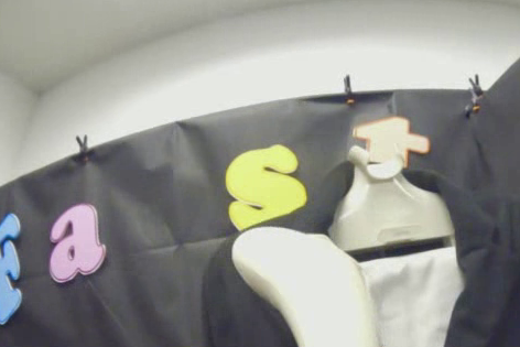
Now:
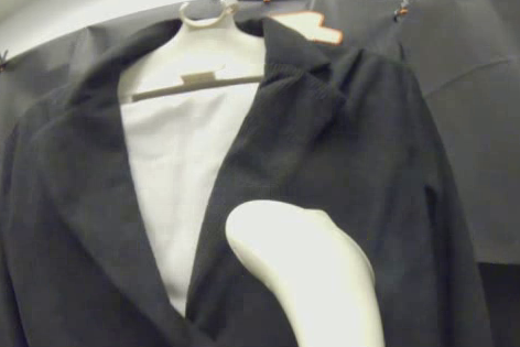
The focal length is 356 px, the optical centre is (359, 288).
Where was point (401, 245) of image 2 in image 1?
out of view
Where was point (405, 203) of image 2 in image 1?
out of view
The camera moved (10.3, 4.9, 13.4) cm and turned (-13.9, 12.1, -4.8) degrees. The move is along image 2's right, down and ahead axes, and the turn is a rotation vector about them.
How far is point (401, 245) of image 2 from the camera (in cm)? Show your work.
Match in image 1: out of view, so can't triangulate
Depth ≈ 22.9 cm
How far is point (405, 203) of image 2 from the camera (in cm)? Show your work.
Match in image 1: out of view, so can't triangulate
Depth ≈ 22.8 cm
